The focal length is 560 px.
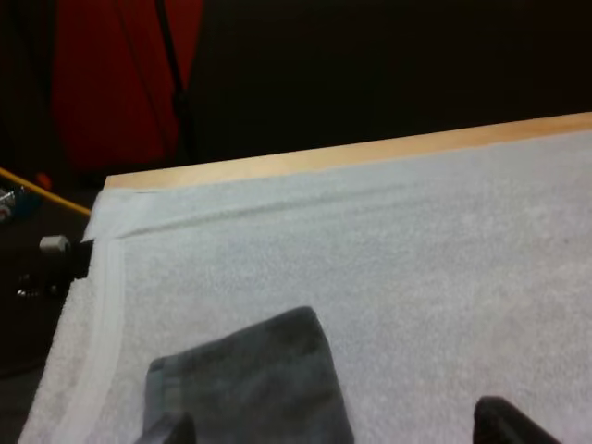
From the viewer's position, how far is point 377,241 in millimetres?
591

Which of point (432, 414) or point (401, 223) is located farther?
point (401, 223)

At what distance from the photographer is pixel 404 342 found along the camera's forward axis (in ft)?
1.551

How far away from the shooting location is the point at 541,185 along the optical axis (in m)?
0.652

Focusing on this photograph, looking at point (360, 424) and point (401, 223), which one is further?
point (401, 223)

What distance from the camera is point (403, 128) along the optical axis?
1178 millimetres

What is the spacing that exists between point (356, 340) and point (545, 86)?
831 millimetres

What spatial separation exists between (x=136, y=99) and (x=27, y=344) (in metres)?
0.824

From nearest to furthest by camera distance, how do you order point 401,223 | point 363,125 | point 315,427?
point 315,427, point 401,223, point 363,125

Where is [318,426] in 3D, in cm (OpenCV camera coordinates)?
(0.7, 13.8, 39.9)

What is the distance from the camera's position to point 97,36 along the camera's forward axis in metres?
1.138

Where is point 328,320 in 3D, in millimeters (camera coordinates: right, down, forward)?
(18, 78, 499)

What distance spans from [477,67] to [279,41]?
0.383 metres

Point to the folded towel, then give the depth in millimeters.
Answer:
(251, 385), 426 millimeters

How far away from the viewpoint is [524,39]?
3.391 ft

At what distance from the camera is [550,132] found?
0.735m

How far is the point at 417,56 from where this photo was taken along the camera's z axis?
1084 millimetres

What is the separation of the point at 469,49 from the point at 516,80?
0.114m
